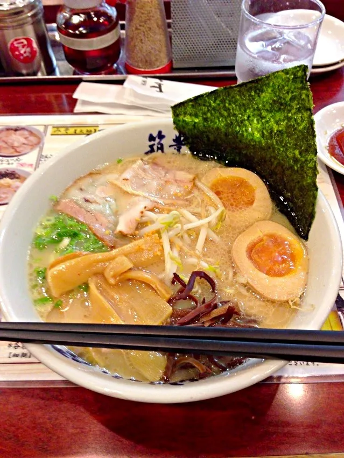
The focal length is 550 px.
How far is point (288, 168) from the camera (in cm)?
34.3
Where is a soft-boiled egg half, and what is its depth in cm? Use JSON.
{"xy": [272, 261], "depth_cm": 33.1}
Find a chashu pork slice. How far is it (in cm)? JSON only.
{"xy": [156, 183], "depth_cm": 37.7}
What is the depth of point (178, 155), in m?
0.395
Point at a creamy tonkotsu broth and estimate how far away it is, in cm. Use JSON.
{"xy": [167, 258], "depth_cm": 33.7}
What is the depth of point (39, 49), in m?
0.472
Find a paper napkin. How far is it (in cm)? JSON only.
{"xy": [135, 96], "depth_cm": 45.9}
